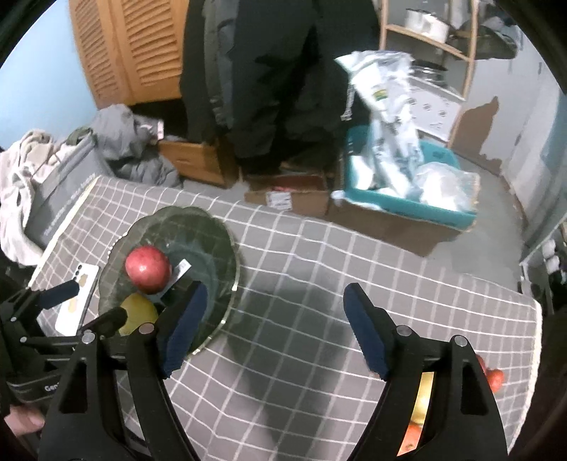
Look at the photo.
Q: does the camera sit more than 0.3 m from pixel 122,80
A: Yep.
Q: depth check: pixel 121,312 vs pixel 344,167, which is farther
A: Pixel 344,167 is further.
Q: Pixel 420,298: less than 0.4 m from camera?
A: Yep.
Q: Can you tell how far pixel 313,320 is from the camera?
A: About 0.251 m.
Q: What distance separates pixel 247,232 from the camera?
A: 0.335 m, roughly.
